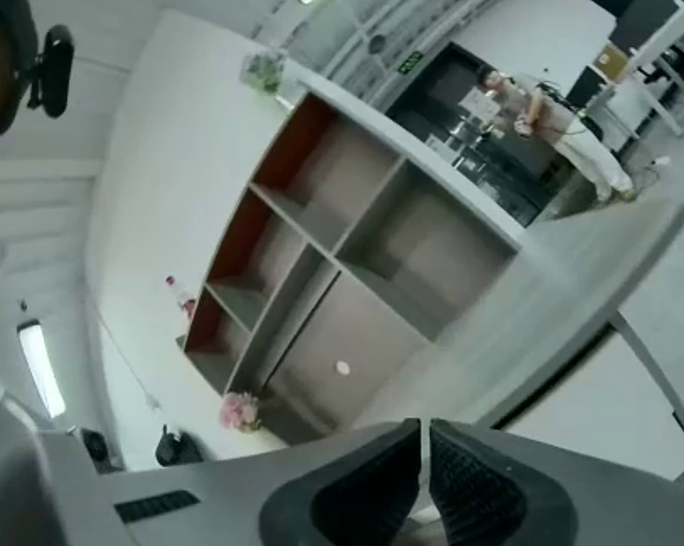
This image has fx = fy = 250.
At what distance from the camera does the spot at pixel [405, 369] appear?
Approximately 52.0 centimeters
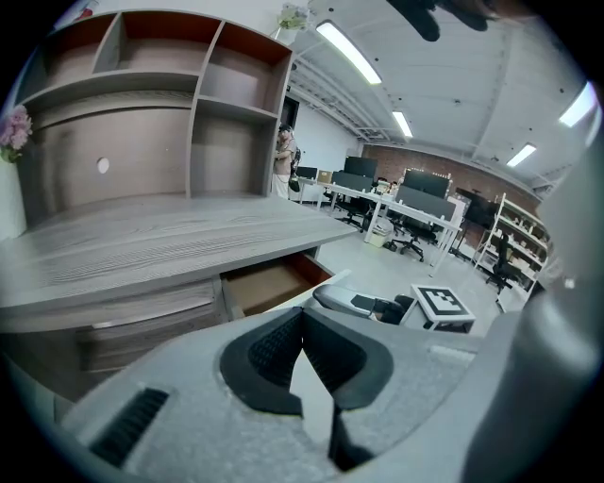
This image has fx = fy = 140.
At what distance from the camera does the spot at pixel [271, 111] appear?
Approximately 38.7 centimeters
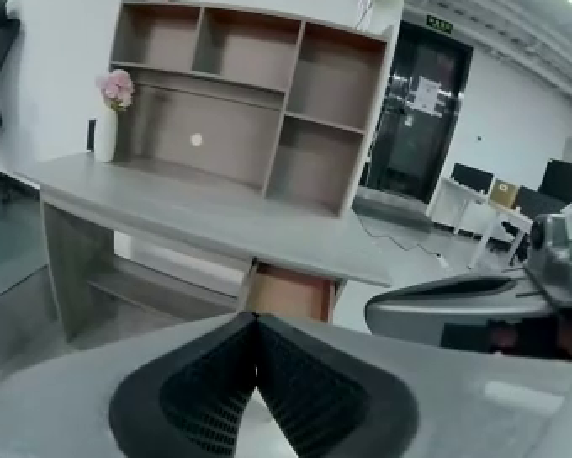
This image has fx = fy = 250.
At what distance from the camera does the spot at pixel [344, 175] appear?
Approximately 87.3 centimeters
